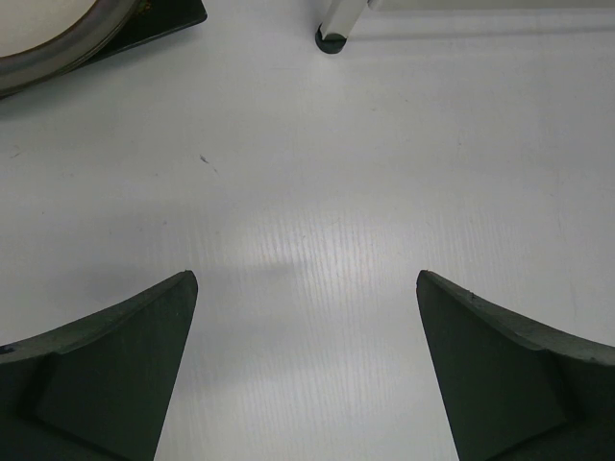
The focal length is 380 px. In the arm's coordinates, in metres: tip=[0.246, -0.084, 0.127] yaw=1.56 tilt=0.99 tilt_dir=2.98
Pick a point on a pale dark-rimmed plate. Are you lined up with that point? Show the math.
Pale dark-rimmed plate: at (62, 53)
Spot straight below the gripper: (271, 274)
Offset right in the image ~ -0.122 m
Offset up in the image ~ 0.125 m
Image right, in the arm's axes = (cos(yaw), sin(yaw)) = (cos(1.56), sin(1.56)) = (0.011, 1.000)
Image up, in the arm's axes = (-sin(yaw), cos(yaw)) = (-1.000, 0.011)
Move = offset right * image right + offset up * image up = -0.122 * (0.011, 1.000) + 0.125 * (-1.000, 0.011) = (-0.126, -0.121) m
Goal = tip + move = (0.246, -0.084) + (-0.126, -0.121) = (0.120, -0.205) m
Distance to move = sqrt((-0.126)**2 + (-0.121)**2) = 0.175 m
Lined up (within 0.02 m)? 0.175 >= 0.02, so no
